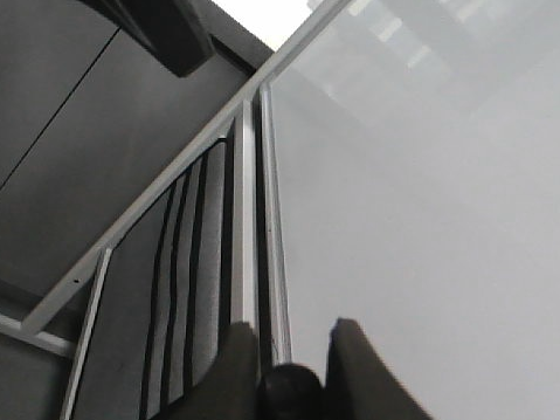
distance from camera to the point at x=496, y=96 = 0.414 m
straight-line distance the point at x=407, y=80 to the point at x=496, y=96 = 0.116 m
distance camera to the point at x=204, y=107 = 0.876 m
